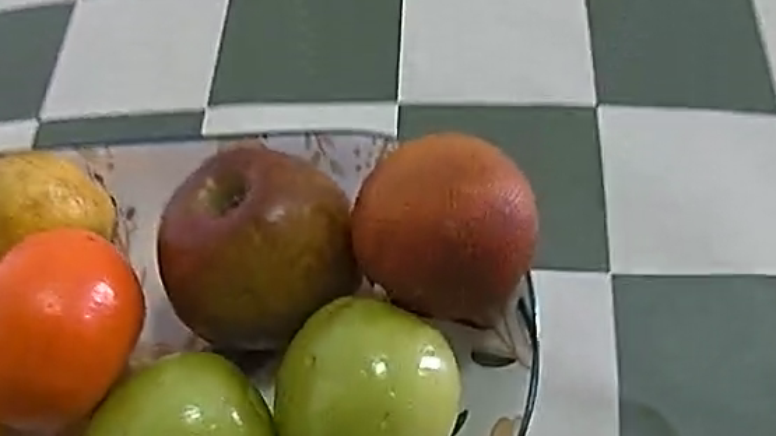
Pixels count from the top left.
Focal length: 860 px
Which direction, right or left, would you tug the red apple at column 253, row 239 to get it farther from the middle of the image?
Left.

To push the red apple off the nearer of the photo's left and right edges, which side of it do I poke, right or left?
Right.

